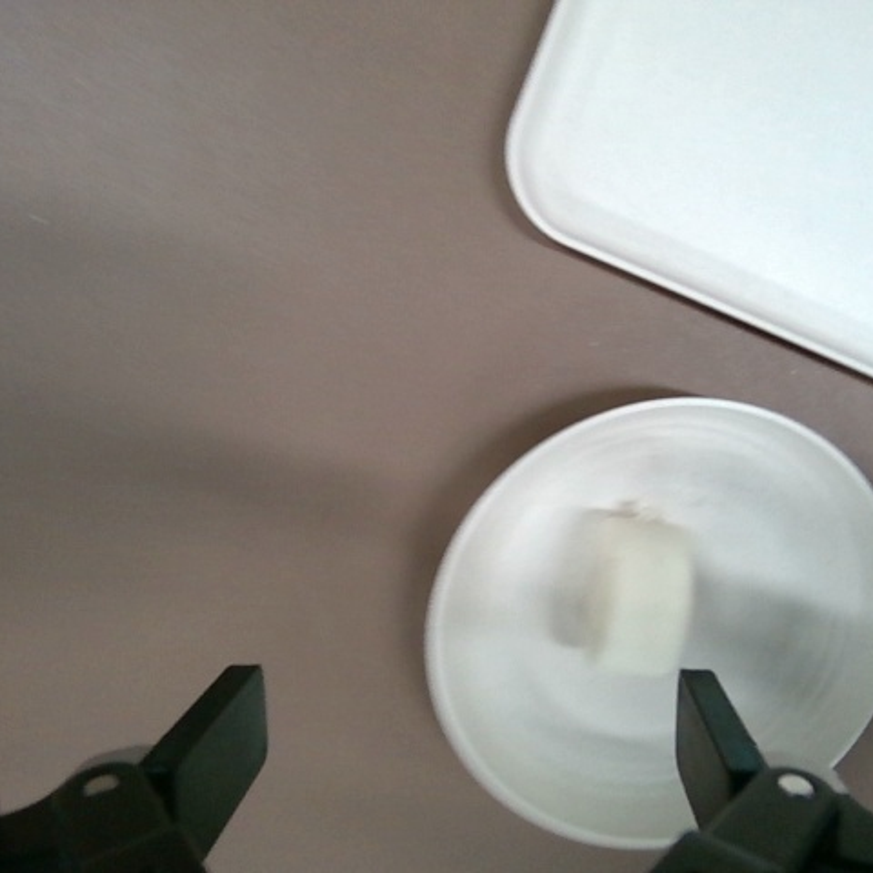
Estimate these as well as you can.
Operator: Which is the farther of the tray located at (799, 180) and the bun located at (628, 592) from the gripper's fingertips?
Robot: The tray.
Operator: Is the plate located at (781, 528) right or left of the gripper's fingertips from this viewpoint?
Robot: Right.
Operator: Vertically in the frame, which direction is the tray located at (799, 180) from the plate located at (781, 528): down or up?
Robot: Up.
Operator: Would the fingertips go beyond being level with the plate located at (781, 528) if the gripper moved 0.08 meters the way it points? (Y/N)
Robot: N.
